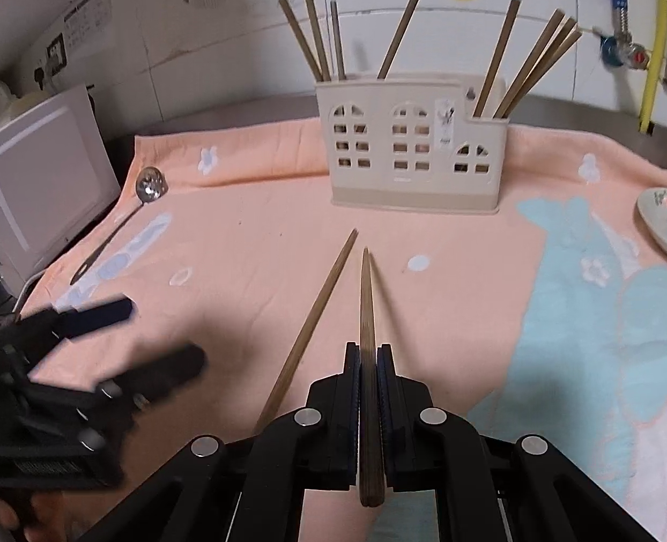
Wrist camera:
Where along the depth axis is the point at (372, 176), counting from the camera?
It's roughly 13.4 inches from the lens.

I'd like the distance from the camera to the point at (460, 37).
Depth: 12.4 inches.

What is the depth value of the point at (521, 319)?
Estimated at 8.5 inches.

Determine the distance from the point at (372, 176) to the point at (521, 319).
Approximately 8.3 inches.

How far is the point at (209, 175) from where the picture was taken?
Somewhere near 19.0 inches.

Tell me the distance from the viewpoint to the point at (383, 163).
Its depth is about 12.8 inches.

